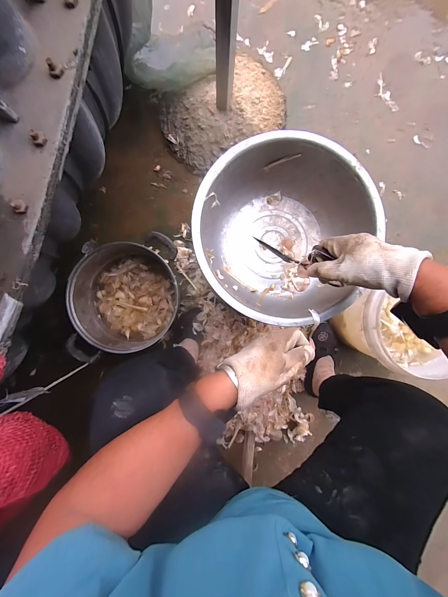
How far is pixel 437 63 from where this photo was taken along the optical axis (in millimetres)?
742

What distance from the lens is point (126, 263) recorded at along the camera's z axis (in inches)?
26.45

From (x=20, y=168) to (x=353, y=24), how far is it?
3.552 feet

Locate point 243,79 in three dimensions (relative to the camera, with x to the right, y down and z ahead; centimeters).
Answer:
(5.8, -67.0, 69.5)

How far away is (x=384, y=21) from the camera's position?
725 mm

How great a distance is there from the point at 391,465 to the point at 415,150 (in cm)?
94.3

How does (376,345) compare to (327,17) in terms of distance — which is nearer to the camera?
(376,345)

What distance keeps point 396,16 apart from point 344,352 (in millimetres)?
1085

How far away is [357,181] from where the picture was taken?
0.38 m

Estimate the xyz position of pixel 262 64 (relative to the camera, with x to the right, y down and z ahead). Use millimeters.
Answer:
(126, -756, 735)

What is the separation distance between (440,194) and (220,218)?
787mm

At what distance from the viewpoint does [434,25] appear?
2.425 feet

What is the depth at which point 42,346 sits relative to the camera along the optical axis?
73.9 centimetres

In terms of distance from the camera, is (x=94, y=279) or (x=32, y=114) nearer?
(x=32, y=114)

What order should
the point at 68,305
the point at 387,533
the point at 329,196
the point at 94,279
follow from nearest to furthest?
the point at 387,533
the point at 329,196
the point at 68,305
the point at 94,279

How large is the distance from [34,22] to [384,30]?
40.24 inches

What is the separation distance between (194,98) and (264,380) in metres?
0.85

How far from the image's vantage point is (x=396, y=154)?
29.63 inches

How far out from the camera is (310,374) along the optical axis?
0.71 meters

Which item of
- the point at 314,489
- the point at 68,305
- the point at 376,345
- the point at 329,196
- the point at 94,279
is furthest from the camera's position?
the point at 94,279

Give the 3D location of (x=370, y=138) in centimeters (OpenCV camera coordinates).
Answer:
(48.0, -52.7, 74.7)

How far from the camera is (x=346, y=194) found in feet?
1.33

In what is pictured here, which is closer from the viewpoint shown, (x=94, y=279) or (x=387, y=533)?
(x=387, y=533)
